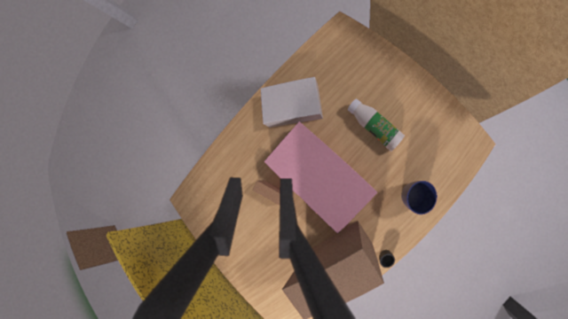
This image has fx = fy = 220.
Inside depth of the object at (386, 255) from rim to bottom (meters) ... 0.024
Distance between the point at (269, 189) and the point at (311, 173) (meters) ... 0.093
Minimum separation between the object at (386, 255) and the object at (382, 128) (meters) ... 0.203
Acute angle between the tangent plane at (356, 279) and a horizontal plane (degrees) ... 0
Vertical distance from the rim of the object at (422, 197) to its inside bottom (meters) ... 0.060
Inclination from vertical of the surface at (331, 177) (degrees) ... 90
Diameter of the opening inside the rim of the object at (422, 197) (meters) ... 0.057
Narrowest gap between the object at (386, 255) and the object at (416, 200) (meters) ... 0.095
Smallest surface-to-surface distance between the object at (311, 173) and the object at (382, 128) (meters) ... 0.079
